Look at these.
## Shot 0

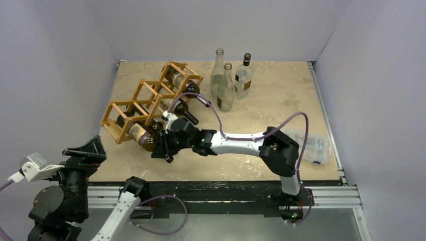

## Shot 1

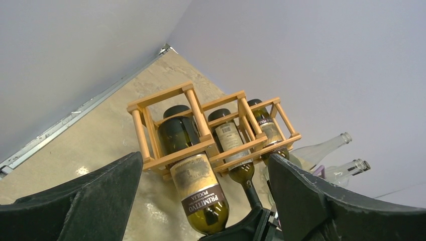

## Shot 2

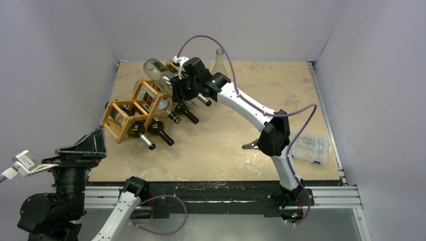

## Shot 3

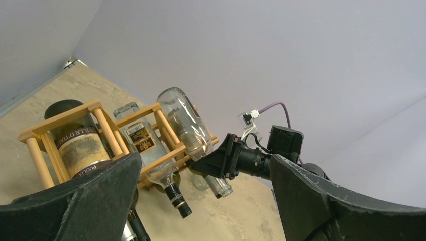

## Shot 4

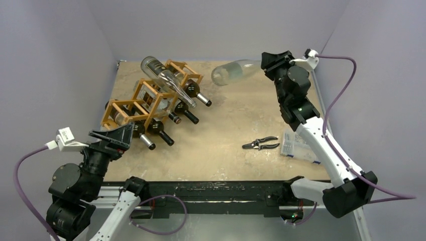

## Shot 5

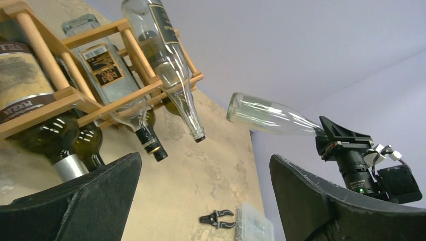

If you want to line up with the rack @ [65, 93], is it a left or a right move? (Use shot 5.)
left
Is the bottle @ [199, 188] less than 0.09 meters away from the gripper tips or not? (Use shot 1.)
nope
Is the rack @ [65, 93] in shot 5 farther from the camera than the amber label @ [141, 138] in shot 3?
nope
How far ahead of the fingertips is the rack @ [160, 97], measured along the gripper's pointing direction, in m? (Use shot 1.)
0.220 meters
